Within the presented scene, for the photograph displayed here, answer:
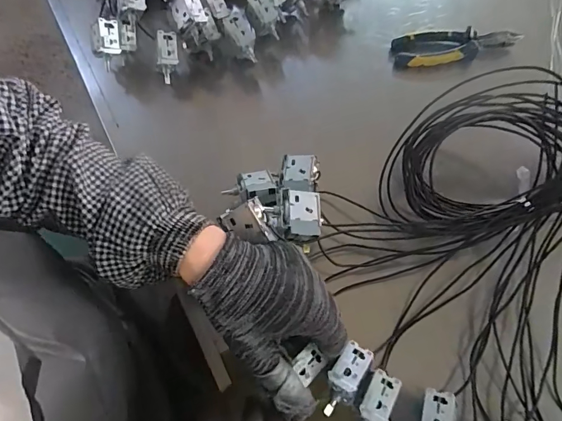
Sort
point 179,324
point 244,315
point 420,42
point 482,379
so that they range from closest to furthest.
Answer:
point 244,315, point 482,379, point 179,324, point 420,42

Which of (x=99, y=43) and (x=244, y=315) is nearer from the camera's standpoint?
(x=244, y=315)

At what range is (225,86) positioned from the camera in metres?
0.52

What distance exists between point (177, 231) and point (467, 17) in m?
0.48

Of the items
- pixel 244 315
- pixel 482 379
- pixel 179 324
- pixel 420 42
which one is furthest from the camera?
pixel 420 42

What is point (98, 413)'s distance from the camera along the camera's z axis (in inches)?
8.88

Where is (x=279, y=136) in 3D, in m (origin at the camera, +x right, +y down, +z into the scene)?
(-0.002, -0.102, 0.544)

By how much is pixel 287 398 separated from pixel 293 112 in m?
0.36

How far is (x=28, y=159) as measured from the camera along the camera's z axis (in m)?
0.28

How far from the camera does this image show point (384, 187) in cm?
43.1

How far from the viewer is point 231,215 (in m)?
0.35

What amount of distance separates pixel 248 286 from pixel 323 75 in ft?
1.09

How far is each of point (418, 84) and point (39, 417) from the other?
49.8 cm

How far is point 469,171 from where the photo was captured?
0.51 m

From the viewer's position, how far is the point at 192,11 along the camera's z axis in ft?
1.45

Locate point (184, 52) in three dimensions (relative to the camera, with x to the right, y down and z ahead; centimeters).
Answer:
(-12.7, -20.8, 51.7)

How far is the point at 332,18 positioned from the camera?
55.3cm

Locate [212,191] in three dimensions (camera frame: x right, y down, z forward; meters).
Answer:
(-0.100, -0.028, 0.570)

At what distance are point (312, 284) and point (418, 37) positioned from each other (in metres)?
0.37

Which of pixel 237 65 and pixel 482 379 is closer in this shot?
pixel 482 379

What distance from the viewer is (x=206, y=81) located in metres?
0.52

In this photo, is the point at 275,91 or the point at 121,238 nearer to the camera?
the point at 121,238

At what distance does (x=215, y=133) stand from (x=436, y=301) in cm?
35.3
